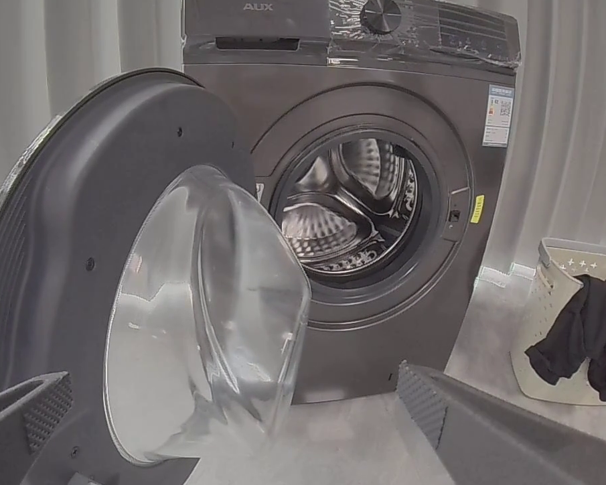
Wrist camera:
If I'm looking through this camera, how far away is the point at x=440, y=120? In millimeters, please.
569 millimetres

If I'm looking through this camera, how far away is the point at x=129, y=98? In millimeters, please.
189 millimetres

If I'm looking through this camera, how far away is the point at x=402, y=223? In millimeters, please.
755 millimetres

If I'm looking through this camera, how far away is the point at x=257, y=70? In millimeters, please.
462 millimetres

